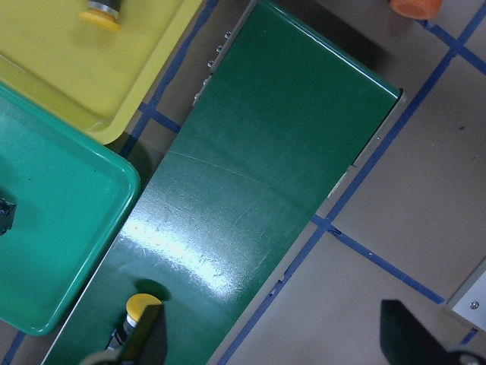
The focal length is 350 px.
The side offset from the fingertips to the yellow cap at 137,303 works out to 11.9 centimeters to the left.
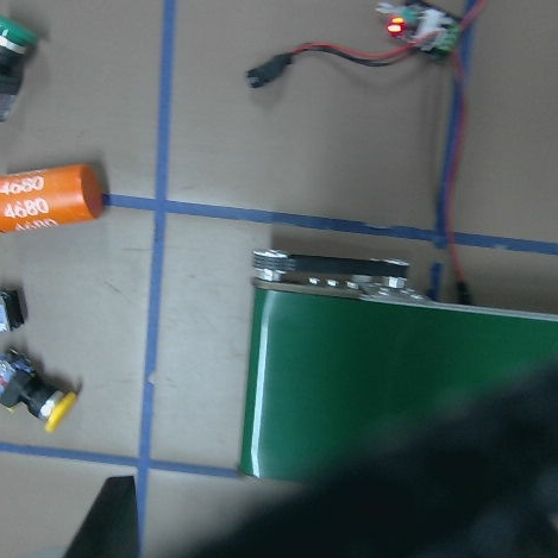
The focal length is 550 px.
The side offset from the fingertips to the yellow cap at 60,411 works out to 18.8 centimeters to the left.
